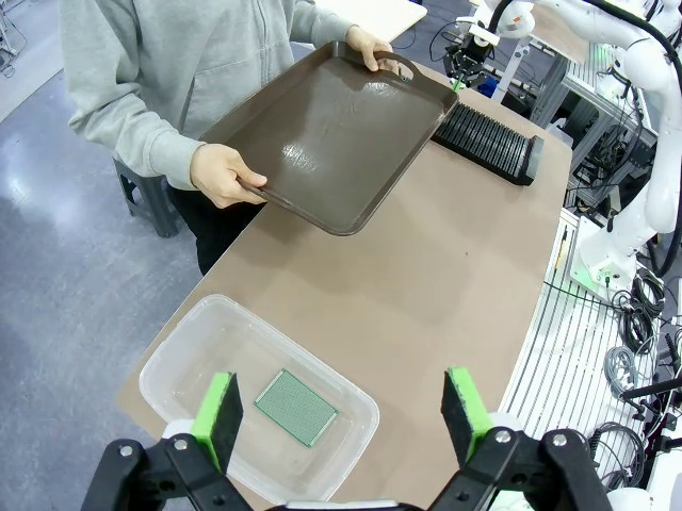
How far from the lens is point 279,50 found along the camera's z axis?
68.7 cm

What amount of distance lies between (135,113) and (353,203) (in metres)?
0.376

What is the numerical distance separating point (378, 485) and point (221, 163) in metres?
0.554

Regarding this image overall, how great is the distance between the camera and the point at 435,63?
2.628 meters

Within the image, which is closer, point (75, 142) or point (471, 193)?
point (471, 193)

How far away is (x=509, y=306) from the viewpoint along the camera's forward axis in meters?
0.733

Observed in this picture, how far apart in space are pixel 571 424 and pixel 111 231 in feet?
6.458

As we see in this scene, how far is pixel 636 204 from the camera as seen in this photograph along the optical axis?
76.9cm

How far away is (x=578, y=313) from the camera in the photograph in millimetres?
900

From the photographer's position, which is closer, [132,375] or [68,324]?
[132,375]

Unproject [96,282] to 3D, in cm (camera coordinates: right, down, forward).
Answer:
(-112.1, 10.3, 151.1)

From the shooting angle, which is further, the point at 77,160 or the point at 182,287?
the point at 77,160

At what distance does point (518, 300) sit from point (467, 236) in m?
0.176

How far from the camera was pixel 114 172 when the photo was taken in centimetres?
179.1

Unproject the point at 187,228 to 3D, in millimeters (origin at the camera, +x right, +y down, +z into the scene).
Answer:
(-726, -149, 1704)

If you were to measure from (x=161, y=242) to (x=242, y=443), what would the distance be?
133.9 cm

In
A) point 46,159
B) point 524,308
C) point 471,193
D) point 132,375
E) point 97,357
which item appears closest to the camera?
point 132,375

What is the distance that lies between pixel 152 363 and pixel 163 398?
6.3cm

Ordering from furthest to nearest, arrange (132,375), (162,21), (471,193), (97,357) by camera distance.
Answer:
(97,357)
(471,193)
(132,375)
(162,21)

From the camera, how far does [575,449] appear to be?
8.7cm

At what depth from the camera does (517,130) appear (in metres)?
0.978

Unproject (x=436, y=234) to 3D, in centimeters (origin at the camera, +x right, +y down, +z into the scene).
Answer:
(19.8, -5.3, 78.8)

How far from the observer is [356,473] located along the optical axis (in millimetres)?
560
